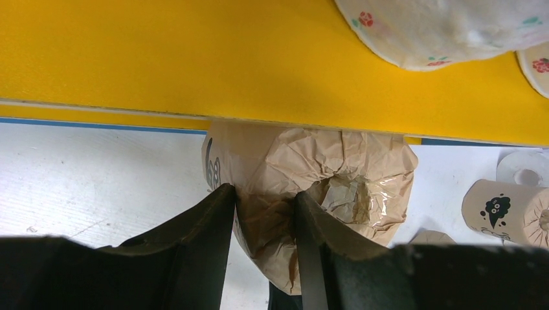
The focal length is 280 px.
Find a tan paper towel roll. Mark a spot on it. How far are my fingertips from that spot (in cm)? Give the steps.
Where the fingertips would meet: pixel (263, 190), depth ≈ 14.9 cm
Tan paper towel roll: pixel (504, 206), depth ≈ 48.7 cm
Forward = object depth − fingertip depth = 48.7 − 14.9 = 33.8 cm
Right of the fingertips ≈ 41.2 cm
Down from the fingertips ≈ 6.9 cm
Distance = √(forward² + right² + down²) = √(33.8² + 41.2² + 6.9²) = 53.7 cm
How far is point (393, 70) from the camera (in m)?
0.121
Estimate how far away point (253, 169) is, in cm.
12.6
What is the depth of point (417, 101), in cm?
12.7
